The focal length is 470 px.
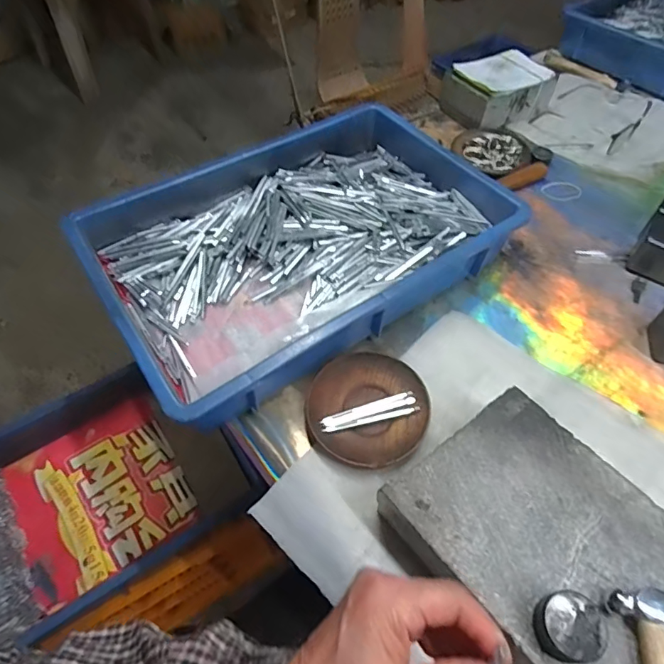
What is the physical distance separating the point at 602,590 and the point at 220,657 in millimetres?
249

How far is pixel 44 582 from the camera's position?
0.628 meters

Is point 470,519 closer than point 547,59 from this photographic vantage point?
Yes

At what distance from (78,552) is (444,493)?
533 mm

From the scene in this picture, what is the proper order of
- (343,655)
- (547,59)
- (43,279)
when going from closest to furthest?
1. (343,655)
2. (547,59)
3. (43,279)

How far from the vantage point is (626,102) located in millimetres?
792

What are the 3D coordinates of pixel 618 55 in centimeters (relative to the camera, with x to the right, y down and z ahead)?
(50.1, -48.2, 82.6)

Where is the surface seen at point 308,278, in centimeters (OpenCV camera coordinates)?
(-2.6, -6.1, 54.1)

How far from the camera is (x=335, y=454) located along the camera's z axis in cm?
42.6

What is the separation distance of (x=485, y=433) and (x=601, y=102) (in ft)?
2.285

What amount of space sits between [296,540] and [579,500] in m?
0.225

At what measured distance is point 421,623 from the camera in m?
0.240

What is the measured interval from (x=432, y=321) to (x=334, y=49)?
819 mm

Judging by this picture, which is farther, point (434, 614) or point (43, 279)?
point (43, 279)

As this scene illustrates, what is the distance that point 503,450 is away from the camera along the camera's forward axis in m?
0.376

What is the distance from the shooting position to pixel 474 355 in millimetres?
497

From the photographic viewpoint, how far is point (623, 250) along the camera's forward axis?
59.5cm

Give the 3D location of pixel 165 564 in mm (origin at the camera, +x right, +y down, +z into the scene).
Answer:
(-214, 298, 607)

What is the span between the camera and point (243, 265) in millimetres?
543

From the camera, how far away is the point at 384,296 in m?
0.444

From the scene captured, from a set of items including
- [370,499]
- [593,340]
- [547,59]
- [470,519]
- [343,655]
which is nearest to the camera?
[343,655]

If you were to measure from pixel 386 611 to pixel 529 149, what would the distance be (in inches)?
26.36

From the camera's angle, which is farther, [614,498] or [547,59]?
[547,59]
